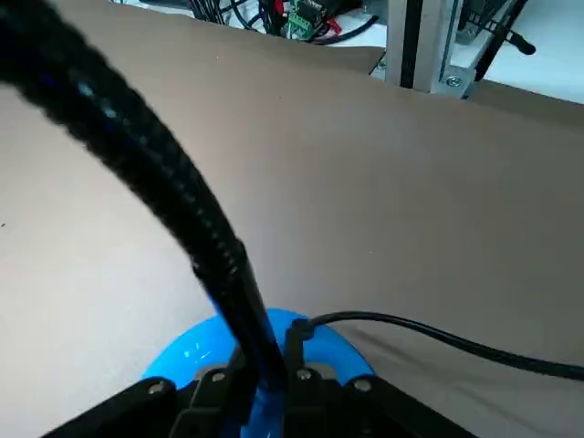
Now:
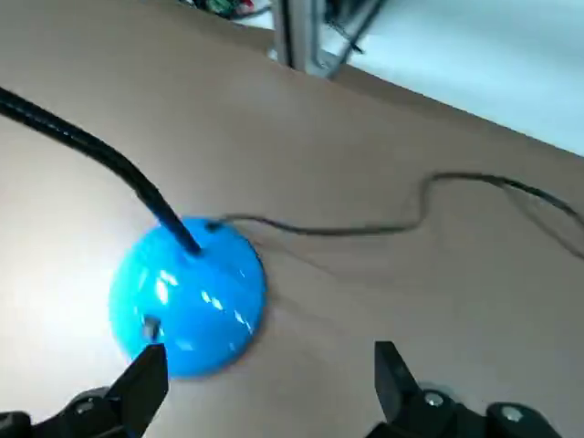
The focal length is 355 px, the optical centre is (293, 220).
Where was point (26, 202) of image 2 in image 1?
[23, 277]
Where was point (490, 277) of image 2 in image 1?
out of view
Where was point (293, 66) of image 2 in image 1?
[412, 85]
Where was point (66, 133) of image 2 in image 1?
moved
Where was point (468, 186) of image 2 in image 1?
out of view
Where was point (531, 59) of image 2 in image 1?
out of view
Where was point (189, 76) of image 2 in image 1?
[263, 108]
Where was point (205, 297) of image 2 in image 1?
out of view
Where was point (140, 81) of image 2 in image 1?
[199, 117]
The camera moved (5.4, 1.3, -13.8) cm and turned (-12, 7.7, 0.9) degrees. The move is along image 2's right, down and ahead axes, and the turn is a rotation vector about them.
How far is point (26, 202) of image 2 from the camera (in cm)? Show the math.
Same point in image 1: (23, 277)
Lens distortion: small
Without the rotation = (23, 277) rotated by (12, -7.7, -0.9) degrees = (-56, 209)
Disparity in x = -56 - 26 = -82 px
Pixels from centre = -56 - 293 = -349 px
Depth = (focal length * move right - pixels from centre * move ahead) / disparity = (355 * 5.4 - (-349) * (-13.8)) / (-82) = (1917 - 4816.2) / (-82) = -2899.2 / (-82) = 35.4 cm
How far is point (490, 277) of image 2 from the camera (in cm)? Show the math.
Same point in image 1: out of view, so can't triangulate
Estimated depth ~ 30.6 cm
